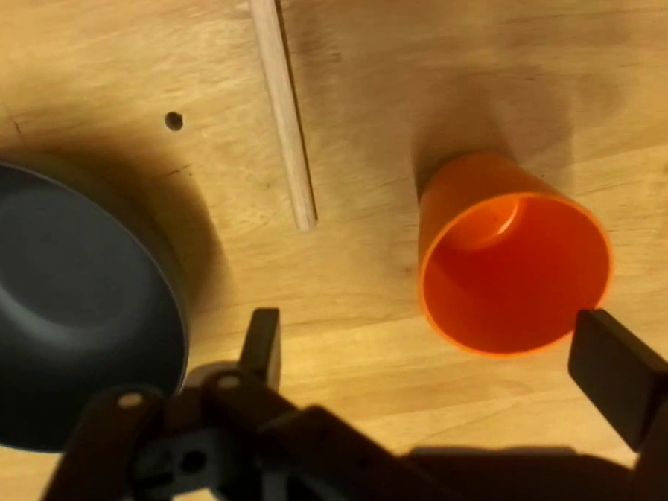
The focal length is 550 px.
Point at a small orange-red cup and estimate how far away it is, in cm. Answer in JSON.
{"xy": [520, 275], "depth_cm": 26.8}
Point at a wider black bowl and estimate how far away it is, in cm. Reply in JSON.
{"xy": [65, 253], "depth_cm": 31.8}
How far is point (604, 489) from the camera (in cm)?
8.6
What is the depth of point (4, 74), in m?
0.27
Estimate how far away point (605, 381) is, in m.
0.14
